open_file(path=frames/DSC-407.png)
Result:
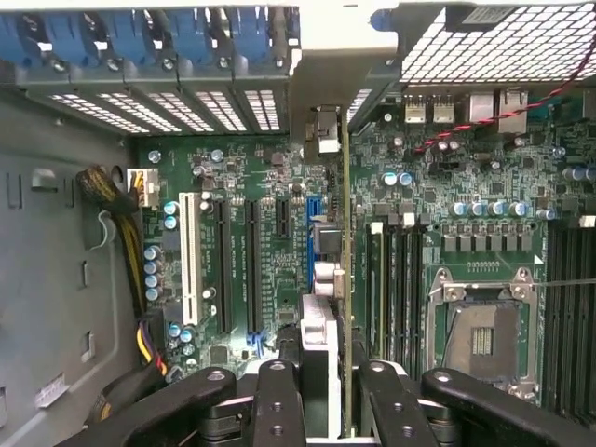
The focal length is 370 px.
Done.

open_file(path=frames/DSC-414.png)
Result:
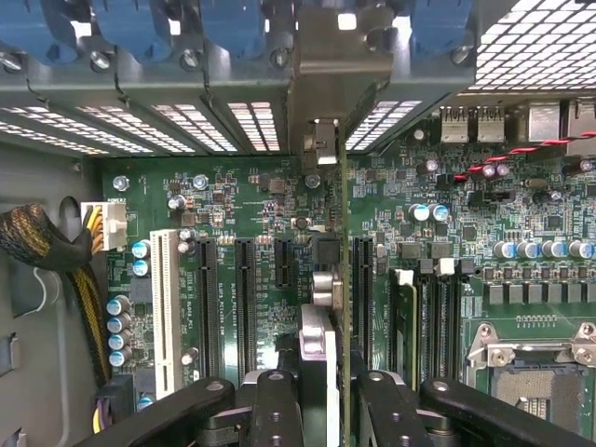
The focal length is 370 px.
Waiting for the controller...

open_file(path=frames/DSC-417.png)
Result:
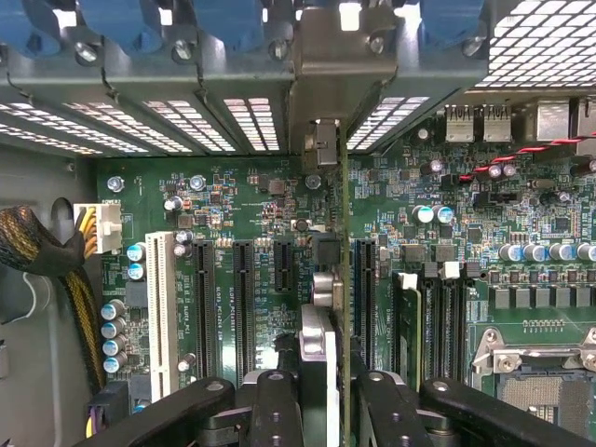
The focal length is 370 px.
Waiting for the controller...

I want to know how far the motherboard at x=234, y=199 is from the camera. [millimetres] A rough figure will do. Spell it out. One hundred eighty-eight millimetres
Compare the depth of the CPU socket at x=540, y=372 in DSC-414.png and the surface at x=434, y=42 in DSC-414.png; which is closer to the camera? The surface at x=434, y=42 in DSC-414.png
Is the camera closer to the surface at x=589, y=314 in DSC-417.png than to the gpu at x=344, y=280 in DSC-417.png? Nope
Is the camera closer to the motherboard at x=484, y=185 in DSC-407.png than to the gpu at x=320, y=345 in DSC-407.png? Nope
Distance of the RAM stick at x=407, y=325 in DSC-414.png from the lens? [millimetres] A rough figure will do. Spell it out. One hundred seventy-two millimetres
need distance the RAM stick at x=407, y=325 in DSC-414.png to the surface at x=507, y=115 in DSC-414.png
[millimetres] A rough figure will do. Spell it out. One hundred fourteen millimetres
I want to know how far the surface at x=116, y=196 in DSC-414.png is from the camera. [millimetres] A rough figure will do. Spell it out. One hundred ninety-three millimetres
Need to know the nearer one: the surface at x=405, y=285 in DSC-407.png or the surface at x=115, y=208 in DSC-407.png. The surface at x=115, y=208 in DSC-407.png
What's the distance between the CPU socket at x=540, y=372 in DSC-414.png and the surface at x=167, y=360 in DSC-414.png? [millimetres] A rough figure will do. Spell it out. One hundred ninety-nine millimetres
